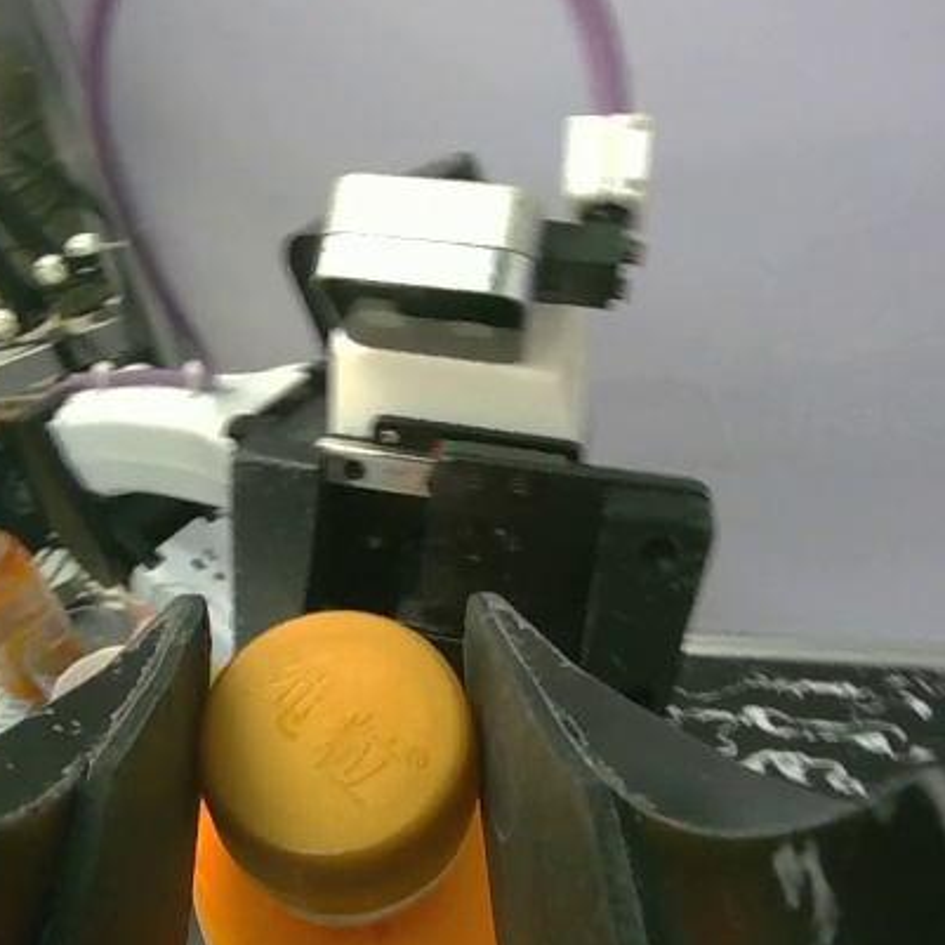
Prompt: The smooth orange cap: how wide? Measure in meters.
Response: 0.036

